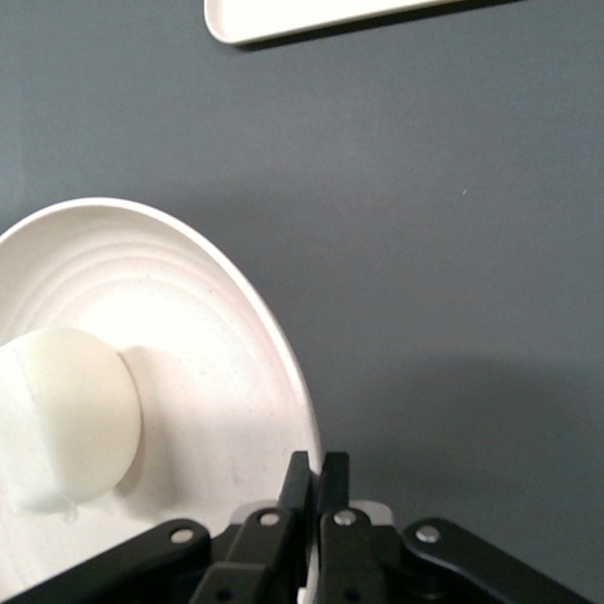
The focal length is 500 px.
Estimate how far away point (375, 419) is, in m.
0.391
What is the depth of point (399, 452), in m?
0.385
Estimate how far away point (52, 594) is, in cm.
9.5
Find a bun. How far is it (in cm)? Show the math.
Location: (56, 414)
Opposite edges: (29, 332), (92, 499)
Span in the image = sqrt((92 - 29)**2 + (499 - 332)**2) = 178 px
True span ~ 6.4 cm
Depth = focal length * true span / span in the image = 500 * 6.4 / 178 = 18.0 cm
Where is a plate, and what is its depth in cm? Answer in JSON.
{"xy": [223, 349], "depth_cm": 18.8}
